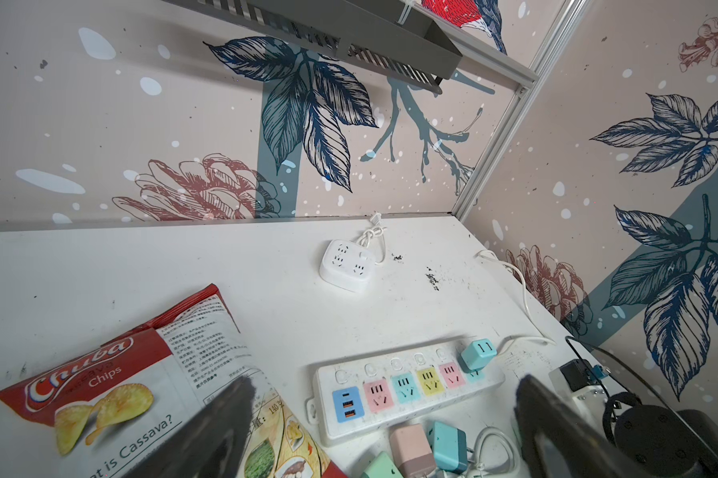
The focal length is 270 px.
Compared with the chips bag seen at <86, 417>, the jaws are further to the right in the image.
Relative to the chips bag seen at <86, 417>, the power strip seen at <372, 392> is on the right in the image.
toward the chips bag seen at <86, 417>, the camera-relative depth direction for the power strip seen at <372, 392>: closer
